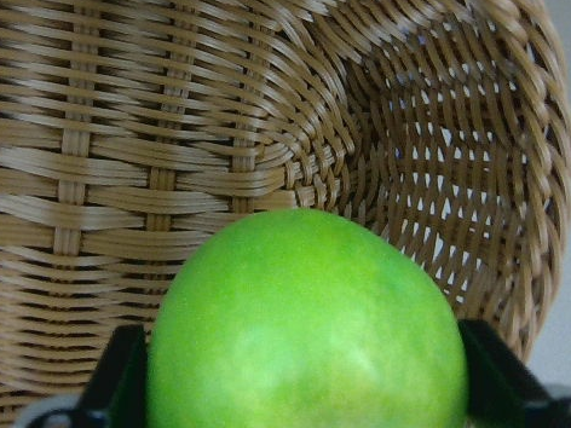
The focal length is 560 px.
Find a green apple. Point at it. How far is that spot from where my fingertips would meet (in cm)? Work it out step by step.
Where the fingertips would meet: at (297, 340), depth ≈ 16.0 cm
Green apple: at (298, 322), depth ≈ 13.4 cm
Ahead = object depth - fingertip depth = 13.4 - 16.0 = -2.6 cm
Right of the fingertips ≈ -0.2 cm
Down from the fingertips ≈ -1.4 cm
Straight-line distance = sqrt(ahead^2 + right^2 + down^2) = sqrt((-2.6)^2 + (-0.2)^2 + (-1.4)^2) = 3.0 cm
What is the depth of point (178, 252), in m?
0.21
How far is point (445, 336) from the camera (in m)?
0.14
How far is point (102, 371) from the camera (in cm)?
12.4
